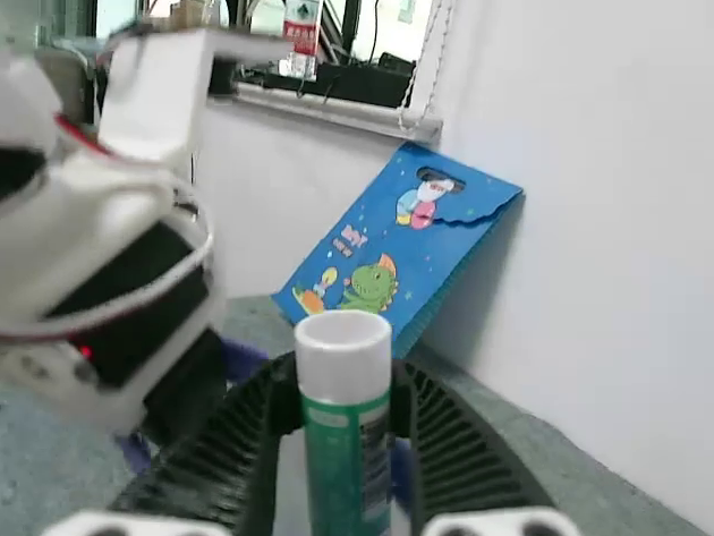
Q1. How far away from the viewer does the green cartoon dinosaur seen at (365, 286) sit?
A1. about 55.2 cm

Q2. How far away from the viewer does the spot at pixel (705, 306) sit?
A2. about 39.4 cm

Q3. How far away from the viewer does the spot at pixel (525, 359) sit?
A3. about 51.7 cm

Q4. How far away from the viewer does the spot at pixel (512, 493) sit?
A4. about 8.0 cm

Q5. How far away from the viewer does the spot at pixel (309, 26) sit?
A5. about 90.1 cm

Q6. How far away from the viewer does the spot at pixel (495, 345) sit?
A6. about 54.4 cm

